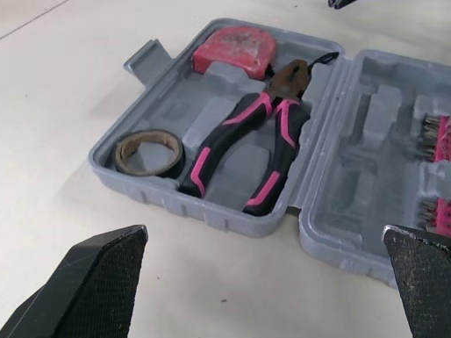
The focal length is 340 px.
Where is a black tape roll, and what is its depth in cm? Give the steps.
Location: (131, 142)
Endpoints: (114, 151), (184, 154)
Size in pixels = sqrt((184 - 114)^2 + (154 - 151)^2) = 70 px
Real size: about 4.3 cm
Depth = focal length * real size / size in pixels = 340 * 4.3 / 70 = 20.9 cm
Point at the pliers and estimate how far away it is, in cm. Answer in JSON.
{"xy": [281, 97], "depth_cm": 24.8}
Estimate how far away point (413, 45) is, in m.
0.323
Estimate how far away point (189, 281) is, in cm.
17.3
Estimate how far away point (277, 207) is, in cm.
18.6
